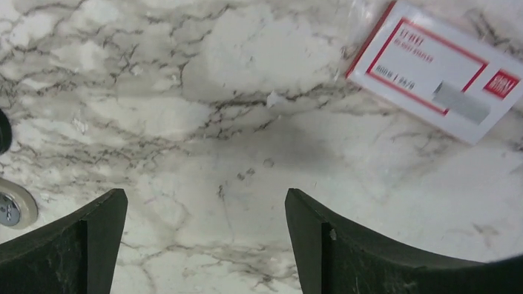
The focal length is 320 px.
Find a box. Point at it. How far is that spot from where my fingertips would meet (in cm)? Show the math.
Where the fingertips would meet: at (206, 196), depth ≈ 14.9 cm
Box: at (438, 72), depth ≈ 14.4 cm
Ahead = object depth − fingertip depth = 14.4 − 14.9 = -0.5 cm
Right of the fingertips ≈ 10.5 cm
Down from the fingertips ≈ -5.7 cm
Distance = √(ahead² + right² + down²) = √((-0.5)² + 10.5² + (-5.7)²) = 12.0 cm
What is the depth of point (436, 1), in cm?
14.2
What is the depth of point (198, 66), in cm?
17.5
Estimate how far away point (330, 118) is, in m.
0.171
